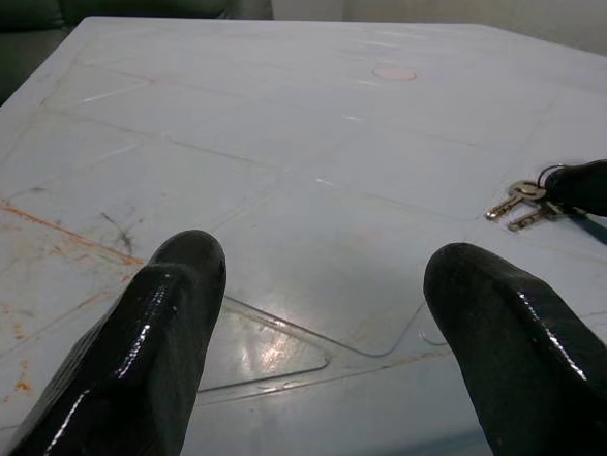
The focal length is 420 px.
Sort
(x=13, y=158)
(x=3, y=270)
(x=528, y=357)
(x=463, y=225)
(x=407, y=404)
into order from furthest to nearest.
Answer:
(x=13, y=158)
(x=463, y=225)
(x=3, y=270)
(x=407, y=404)
(x=528, y=357)

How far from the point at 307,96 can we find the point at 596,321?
30.5 centimetres

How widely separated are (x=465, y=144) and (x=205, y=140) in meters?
0.194

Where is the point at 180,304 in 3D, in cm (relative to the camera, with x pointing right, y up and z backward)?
(-2.1, -1.3, -7.1)

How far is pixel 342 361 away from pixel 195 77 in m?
0.382

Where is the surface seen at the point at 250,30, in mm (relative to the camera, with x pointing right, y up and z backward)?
(-87, 325, -690)

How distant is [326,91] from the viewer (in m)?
0.419

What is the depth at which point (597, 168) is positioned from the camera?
0.757 feet

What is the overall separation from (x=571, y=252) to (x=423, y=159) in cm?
11.3

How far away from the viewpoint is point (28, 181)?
0.245 metres

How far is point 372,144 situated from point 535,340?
0.854ft

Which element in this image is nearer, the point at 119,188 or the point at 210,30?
the point at 119,188

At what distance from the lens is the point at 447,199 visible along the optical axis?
0.249 meters

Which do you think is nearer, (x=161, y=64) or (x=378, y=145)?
(x=378, y=145)

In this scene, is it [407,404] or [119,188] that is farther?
[119,188]

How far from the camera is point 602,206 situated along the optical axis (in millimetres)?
230

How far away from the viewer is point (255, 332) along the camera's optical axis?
15.8 centimetres

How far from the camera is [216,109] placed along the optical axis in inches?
14.37

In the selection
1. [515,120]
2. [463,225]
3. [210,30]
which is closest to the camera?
[463,225]

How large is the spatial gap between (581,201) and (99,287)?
9.85 inches

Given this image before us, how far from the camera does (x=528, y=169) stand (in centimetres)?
28.5

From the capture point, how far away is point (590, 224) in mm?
231

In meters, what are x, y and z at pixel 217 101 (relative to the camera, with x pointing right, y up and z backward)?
(-0.078, 0.115, -0.381)
